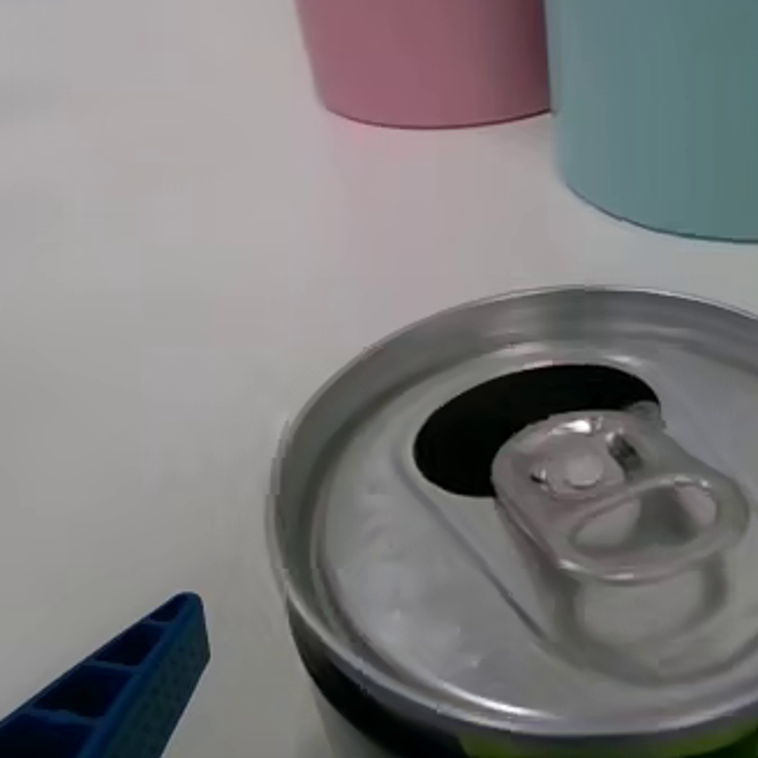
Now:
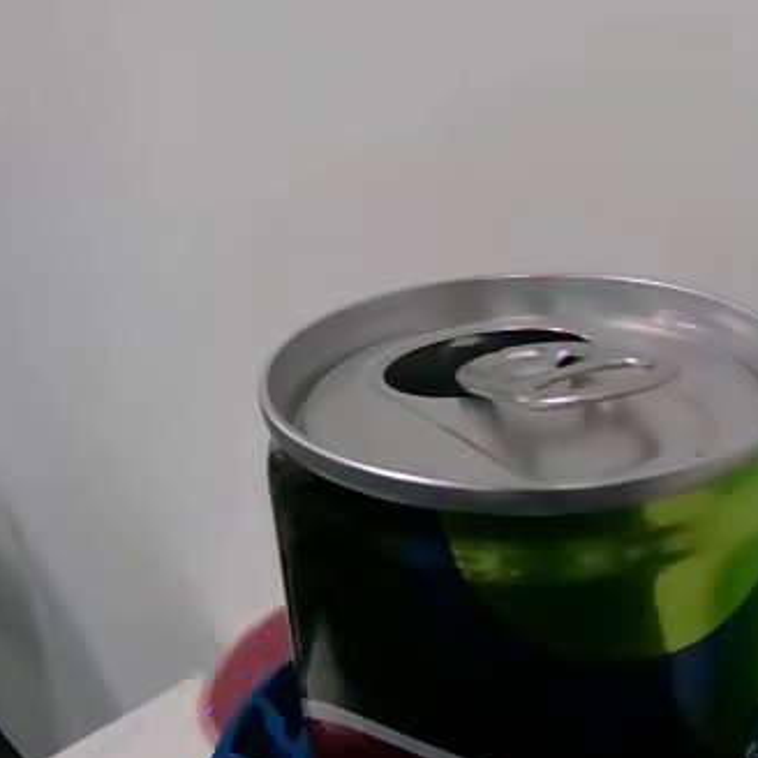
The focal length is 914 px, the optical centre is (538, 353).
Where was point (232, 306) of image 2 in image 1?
out of view
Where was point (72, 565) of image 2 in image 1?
out of view
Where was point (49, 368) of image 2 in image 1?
out of view
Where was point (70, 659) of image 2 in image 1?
out of view
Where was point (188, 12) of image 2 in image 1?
out of view
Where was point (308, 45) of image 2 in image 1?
out of view
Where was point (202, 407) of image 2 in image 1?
out of view
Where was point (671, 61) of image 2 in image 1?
out of view
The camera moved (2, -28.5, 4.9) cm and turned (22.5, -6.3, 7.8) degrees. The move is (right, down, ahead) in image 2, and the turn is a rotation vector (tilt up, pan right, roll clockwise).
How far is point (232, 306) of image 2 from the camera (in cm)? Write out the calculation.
Same point in image 1: out of view, so can't triangulate
Depth by eye ≈ 61.1 cm
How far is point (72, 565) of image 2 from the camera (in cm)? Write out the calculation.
Same point in image 1: out of view, so can't triangulate
Depth by eye ≈ 116.2 cm
